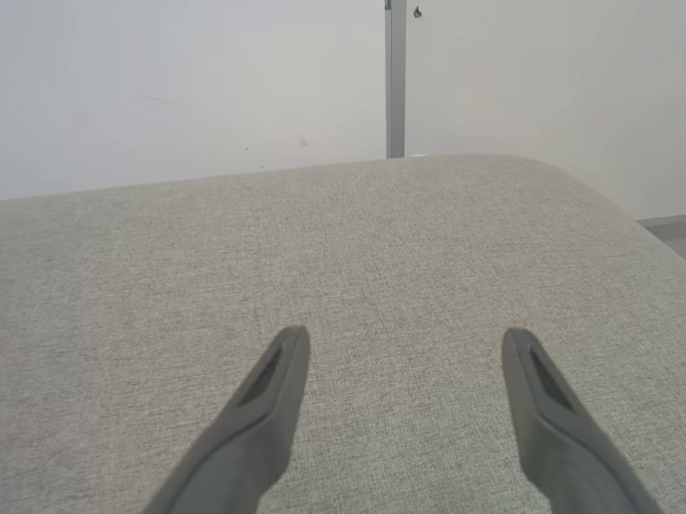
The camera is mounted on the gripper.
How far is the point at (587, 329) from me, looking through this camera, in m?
0.23 m.
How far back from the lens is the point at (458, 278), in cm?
27 cm.
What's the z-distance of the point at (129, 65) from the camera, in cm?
53 cm.
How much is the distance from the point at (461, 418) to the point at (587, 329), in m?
0.09 m.
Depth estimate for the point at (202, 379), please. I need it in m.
0.21 m.
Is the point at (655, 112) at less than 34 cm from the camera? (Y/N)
N.
